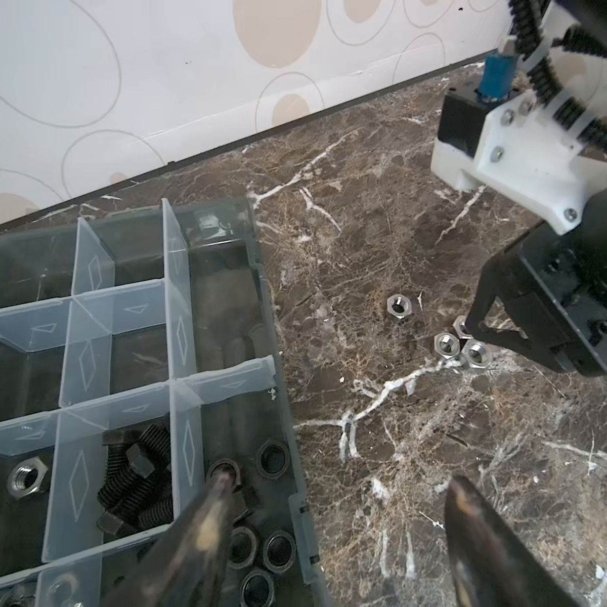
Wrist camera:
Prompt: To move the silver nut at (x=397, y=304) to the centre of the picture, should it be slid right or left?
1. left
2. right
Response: 1.

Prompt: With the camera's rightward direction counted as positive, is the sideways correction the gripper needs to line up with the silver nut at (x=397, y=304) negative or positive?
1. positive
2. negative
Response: 1.

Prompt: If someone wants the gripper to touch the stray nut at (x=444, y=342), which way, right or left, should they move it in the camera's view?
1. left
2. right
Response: 2.

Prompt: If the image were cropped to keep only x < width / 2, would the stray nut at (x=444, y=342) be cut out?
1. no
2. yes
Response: 2.

